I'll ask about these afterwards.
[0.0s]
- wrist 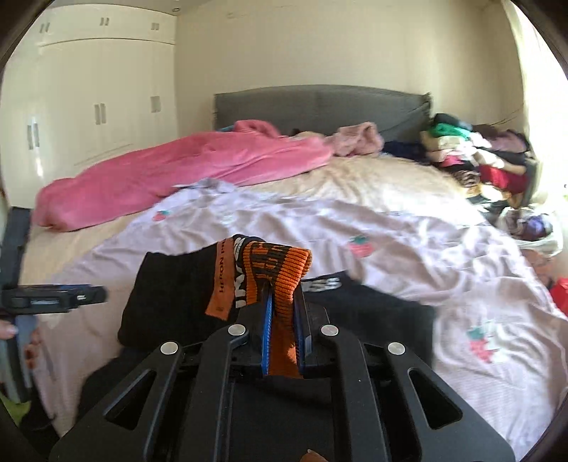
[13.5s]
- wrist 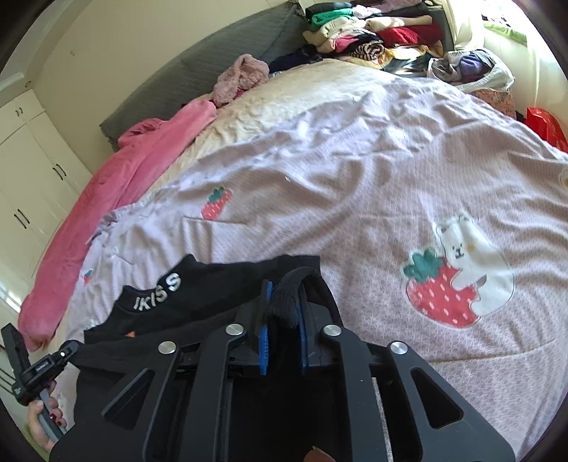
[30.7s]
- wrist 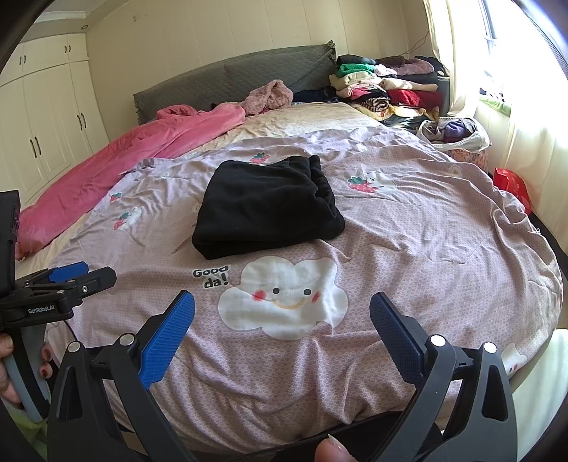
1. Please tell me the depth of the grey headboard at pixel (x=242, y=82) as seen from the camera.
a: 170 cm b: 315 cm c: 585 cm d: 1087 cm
a
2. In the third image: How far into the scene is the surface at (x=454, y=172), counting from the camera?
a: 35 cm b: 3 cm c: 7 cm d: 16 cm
a
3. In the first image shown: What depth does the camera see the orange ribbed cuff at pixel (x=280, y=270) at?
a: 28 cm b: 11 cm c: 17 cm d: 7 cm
b
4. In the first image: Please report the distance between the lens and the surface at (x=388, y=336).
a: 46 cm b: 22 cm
b
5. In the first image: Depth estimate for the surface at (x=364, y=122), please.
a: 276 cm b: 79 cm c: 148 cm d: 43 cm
c
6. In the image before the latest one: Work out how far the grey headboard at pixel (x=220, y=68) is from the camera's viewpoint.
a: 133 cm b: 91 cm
a
